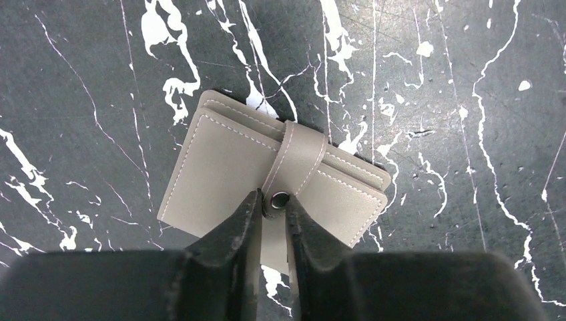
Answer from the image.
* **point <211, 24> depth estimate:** 13.2cm.
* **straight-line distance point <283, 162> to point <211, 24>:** 7.1cm.
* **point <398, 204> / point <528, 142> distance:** 6.8cm.
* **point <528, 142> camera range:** 13.9cm.
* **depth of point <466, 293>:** 3.1cm.
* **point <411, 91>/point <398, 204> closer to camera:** Point <411, 91>.
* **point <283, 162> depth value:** 13.6cm.
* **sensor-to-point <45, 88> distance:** 15.1cm.
